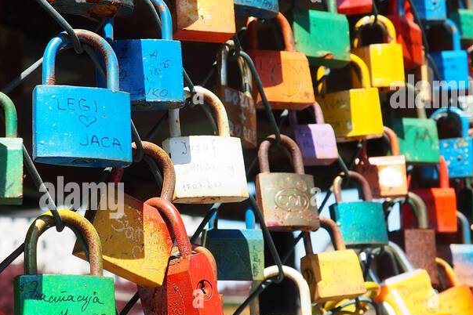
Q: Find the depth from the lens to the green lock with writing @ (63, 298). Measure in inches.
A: About 26.4 inches.
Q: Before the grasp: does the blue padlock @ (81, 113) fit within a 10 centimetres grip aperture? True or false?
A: True.
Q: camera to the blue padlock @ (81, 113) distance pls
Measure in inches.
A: About 27.5 inches.
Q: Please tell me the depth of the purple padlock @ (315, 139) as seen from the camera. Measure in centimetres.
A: About 93.6 centimetres.
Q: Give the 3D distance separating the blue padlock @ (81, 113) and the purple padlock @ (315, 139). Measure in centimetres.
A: About 28.1 centimetres.
